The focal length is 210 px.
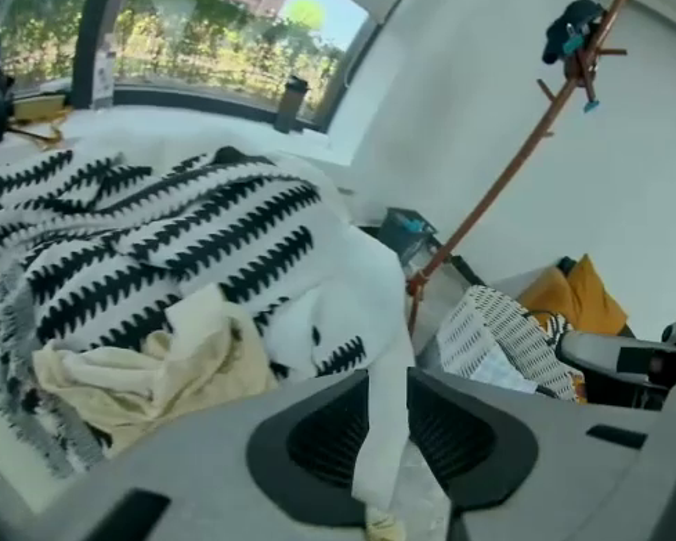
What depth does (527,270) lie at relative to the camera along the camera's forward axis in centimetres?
97.7

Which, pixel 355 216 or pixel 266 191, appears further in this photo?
pixel 355 216

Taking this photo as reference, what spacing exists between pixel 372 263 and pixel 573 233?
1.297m

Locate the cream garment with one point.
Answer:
[143,377]

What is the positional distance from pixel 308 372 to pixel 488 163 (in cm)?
153.4

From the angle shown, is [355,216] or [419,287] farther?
[355,216]

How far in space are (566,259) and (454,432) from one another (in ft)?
4.744

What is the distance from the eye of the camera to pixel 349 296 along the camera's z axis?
371 mm

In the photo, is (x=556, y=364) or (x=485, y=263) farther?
(x=485, y=263)

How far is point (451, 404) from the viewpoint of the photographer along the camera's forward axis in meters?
0.061

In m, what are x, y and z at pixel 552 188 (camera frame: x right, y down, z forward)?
(1.226, -0.492, 0.774)

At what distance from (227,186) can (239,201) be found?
3.5 centimetres

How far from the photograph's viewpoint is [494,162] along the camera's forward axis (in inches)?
40.10

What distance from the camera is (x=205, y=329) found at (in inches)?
7.52

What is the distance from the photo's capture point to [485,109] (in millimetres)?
713

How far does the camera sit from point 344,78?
0.654m

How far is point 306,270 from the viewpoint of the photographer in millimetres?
337

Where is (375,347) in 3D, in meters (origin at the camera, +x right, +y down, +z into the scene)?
(0.066, 0.146, 0.373)
